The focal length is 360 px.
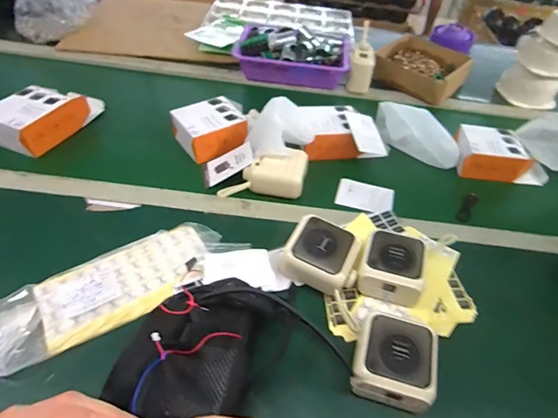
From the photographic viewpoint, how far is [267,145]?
2.118 feet

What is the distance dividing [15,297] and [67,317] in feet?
0.257

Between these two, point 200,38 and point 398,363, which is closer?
point 398,363

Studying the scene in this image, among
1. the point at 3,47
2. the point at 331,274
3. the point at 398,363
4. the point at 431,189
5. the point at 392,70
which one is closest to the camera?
the point at 398,363

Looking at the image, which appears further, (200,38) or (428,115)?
(200,38)

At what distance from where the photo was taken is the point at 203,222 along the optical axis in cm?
58.5

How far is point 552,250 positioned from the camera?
22.06 inches

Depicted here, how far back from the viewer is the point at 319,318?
18.84 inches

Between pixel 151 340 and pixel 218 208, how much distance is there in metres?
0.275

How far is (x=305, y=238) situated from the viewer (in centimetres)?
49.4

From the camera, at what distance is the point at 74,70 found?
0.993 m

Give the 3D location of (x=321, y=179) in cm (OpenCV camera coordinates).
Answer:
(8.2, -5.6, 68.2)

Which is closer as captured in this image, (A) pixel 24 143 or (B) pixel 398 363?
(B) pixel 398 363

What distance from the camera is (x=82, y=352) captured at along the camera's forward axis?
0.454 metres

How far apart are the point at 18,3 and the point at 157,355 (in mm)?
1122

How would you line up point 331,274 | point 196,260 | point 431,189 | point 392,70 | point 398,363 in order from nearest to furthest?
point 398,363 < point 331,274 < point 196,260 < point 431,189 < point 392,70

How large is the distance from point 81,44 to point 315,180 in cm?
81.3

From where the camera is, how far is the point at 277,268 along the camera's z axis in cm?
50.7

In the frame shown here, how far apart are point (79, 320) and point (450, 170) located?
67.1 centimetres

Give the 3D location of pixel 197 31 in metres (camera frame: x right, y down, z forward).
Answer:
(-0.216, -0.478, 1.010)

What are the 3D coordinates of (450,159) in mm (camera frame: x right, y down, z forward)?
(345, -98, 697)

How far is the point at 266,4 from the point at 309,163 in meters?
0.779

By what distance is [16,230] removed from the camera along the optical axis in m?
0.582
